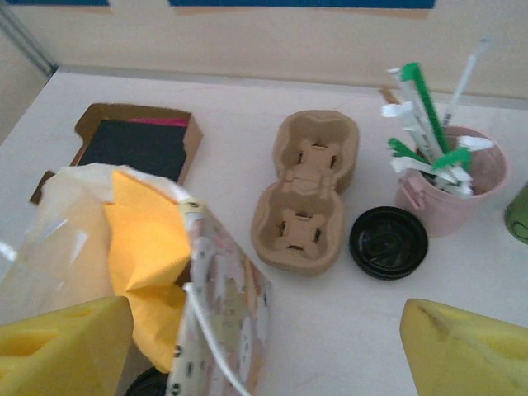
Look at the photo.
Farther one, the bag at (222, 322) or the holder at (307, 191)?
The holder.
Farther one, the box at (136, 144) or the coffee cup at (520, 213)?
The box.
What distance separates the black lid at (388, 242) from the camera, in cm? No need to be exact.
41cm.
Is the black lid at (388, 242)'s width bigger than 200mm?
No.
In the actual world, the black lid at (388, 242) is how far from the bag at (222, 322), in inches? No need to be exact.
11in.
